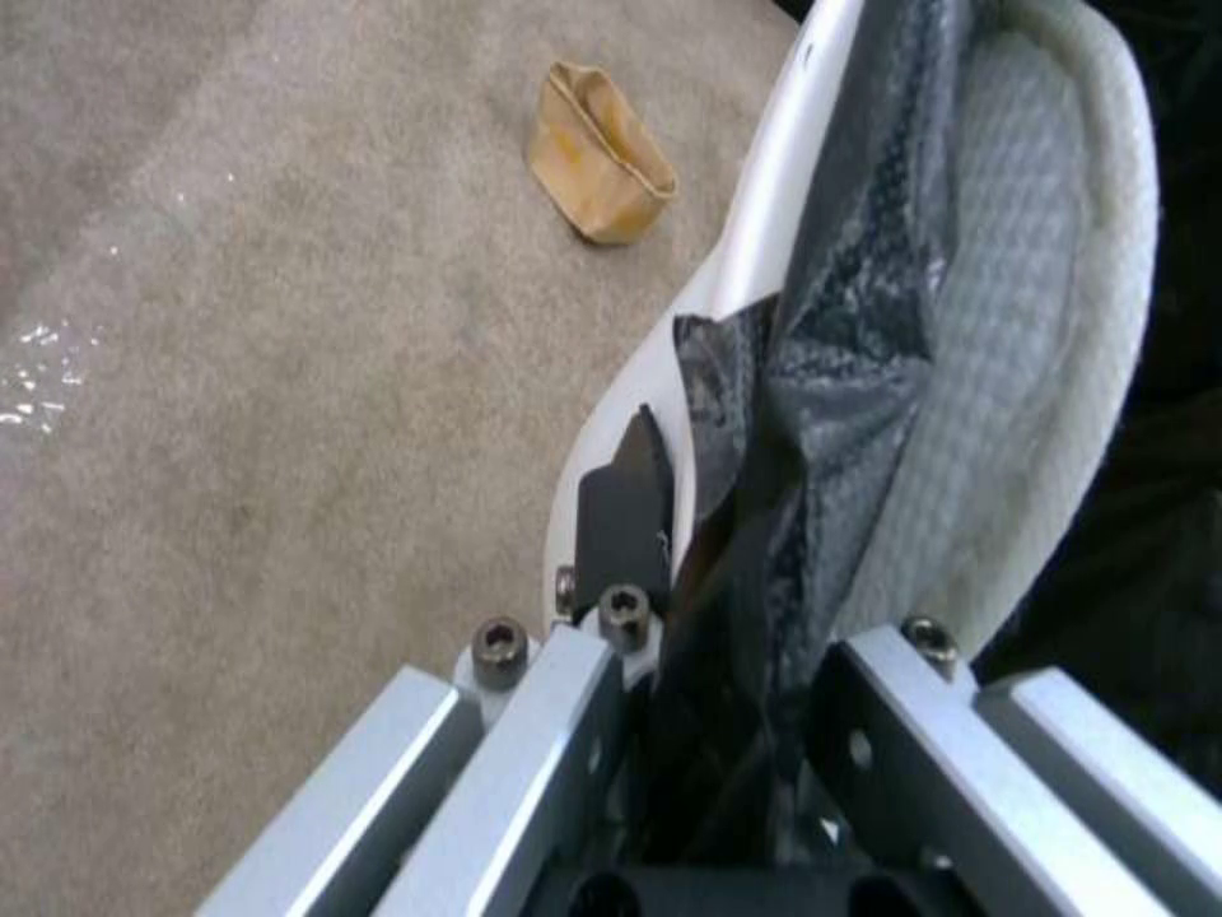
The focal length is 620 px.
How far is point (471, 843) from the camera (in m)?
0.064
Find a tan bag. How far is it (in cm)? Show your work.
Location: (596, 157)
Edge pixels: (545, 187), (639, 120)
Apparent span = sqrt((639 - 545)^2 + (187 - 120)^2) = 115 px
Real span ≈ 12.3 cm
Distance from the camera = focal length * real span / apparent span = 620 * 12.3 / 115 = 66.3 cm
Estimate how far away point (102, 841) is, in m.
0.321
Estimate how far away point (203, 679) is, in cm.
36.9
